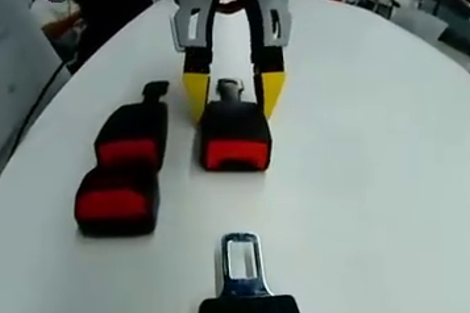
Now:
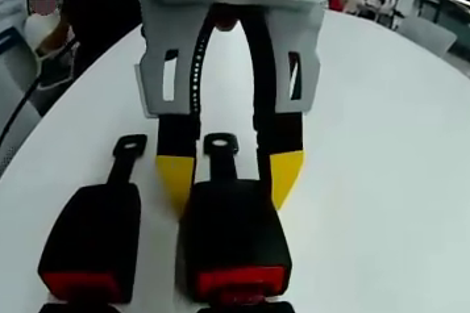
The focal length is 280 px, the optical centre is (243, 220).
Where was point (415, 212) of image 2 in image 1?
[375, 139]
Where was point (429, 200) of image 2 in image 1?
[389, 134]
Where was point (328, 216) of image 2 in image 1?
[303, 132]
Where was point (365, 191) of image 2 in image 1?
[334, 121]
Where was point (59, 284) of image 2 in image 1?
[109, 154]
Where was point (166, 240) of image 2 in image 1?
[186, 139]
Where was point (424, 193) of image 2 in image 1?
[385, 129]
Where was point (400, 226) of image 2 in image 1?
[361, 145]
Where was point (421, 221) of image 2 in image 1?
[380, 145]
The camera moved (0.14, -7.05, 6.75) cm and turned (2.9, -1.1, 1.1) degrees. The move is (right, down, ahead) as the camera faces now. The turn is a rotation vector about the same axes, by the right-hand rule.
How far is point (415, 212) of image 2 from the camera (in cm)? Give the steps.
In image 1: (375, 139)
Lens distortion: too large to triangulate
Depth ≈ 20.3 cm
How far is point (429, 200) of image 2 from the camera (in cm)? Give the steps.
In image 1: (389, 134)
Lens distortion: too large to triangulate
Depth ≈ 21.5 cm
